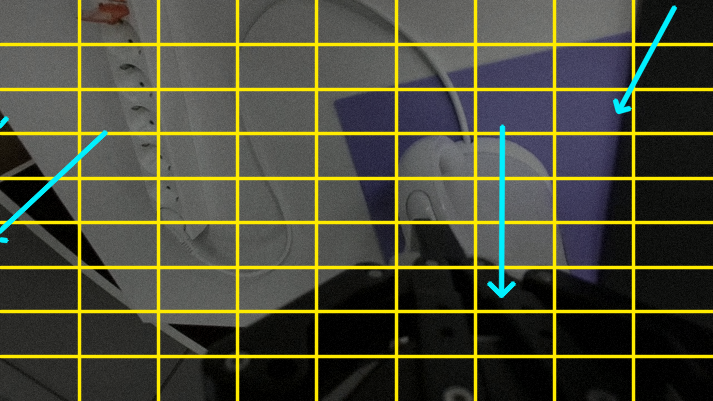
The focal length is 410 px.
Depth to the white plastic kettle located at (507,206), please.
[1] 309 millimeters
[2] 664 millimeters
1
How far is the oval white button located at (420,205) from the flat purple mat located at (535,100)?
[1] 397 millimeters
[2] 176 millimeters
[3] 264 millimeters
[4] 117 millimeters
2
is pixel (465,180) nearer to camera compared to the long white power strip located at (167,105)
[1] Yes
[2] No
1
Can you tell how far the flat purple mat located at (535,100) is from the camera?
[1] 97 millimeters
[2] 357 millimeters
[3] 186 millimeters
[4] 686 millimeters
2
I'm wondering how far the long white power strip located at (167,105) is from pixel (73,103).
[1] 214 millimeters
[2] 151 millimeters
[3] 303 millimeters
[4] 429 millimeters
2
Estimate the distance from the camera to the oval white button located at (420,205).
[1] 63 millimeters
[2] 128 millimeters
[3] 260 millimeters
3
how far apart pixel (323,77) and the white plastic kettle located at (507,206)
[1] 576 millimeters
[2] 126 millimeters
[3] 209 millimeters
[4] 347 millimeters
3
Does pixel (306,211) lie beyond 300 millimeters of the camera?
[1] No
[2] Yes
2
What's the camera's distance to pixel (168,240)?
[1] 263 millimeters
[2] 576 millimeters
2
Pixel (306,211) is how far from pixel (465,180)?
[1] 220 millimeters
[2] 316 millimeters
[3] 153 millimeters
1
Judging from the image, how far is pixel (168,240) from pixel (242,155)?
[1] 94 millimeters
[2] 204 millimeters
2
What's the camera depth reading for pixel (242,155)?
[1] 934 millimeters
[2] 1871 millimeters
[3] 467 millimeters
3
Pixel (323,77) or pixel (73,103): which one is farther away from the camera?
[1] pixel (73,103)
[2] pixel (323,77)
1
